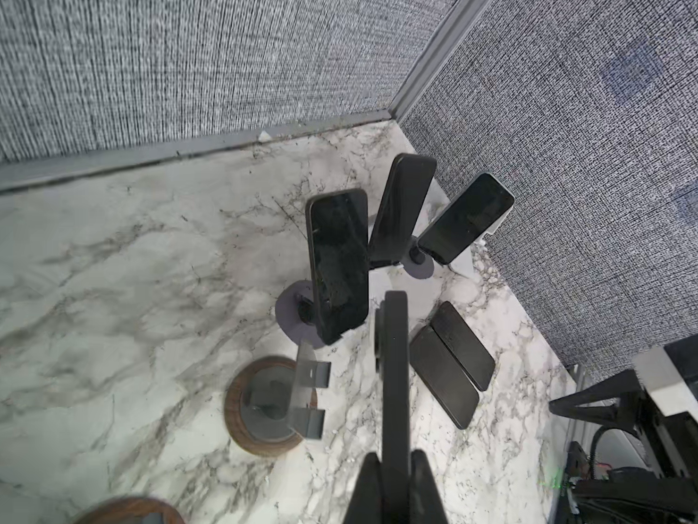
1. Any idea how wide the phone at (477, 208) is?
Roughly 7.0 cm.
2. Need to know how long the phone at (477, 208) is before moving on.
Roughly 14.1 cm.
